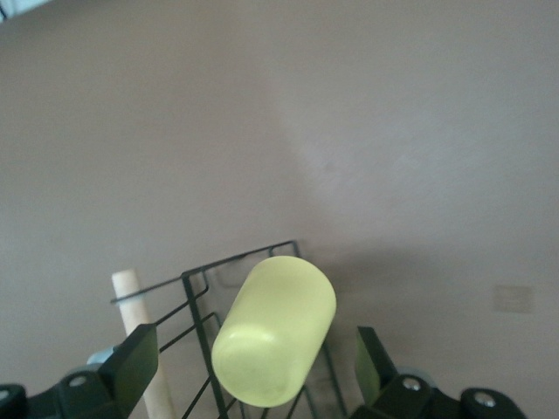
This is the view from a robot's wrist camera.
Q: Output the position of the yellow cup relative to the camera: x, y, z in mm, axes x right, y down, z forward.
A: (-4, 58, 159)
